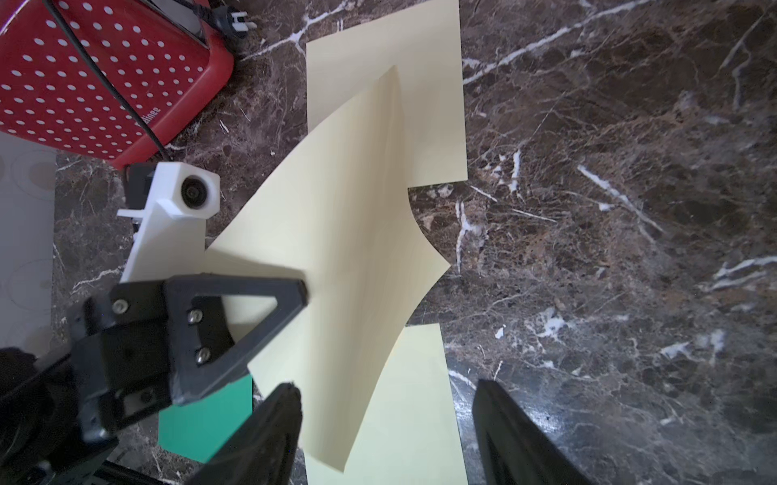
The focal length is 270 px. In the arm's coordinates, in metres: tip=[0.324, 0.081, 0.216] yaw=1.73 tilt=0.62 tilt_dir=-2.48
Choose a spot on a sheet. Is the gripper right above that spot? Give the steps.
Sheet: at (325, 226)
Spot straight below the gripper: (451, 306)
Offset right in the image ≈ -0.056 m
Offset up in the image ≈ 0.064 m
Image right, in the arm's axes = (cos(yaw), sin(yaw)) = (cos(1.73), sin(1.73)) = (-0.159, 0.987)
Image up, in the arm's axes = (-sin(yaw), cos(yaw)) = (-0.987, -0.159)
Move = offset right × image right + offset up × image up = -0.056 × (-0.159, 0.987) + 0.064 × (-0.987, -0.159) = (-0.054, -0.065) m
New position = tip + move = (0.324, 0.081) + (-0.054, -0.065) = (0.270, 0.016) m
Length of the move = √((-0.054)² + (-0.065)²) = 0.085 m
Lined up (within 0.02 m)? 0.085 ≥ 0.02, so no
